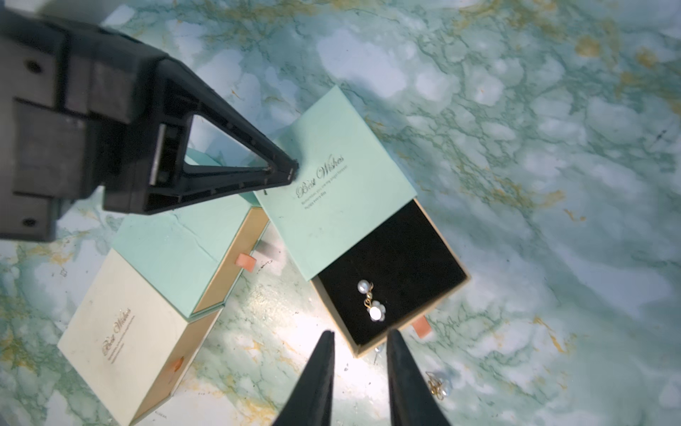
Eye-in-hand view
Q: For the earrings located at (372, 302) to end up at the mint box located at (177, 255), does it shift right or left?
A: Left
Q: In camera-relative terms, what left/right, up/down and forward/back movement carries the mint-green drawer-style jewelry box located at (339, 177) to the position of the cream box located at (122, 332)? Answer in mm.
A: Left: 169 mm, down: 108 mm, forward: 23 mm
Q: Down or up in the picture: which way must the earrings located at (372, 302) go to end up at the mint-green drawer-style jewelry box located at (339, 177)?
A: Up
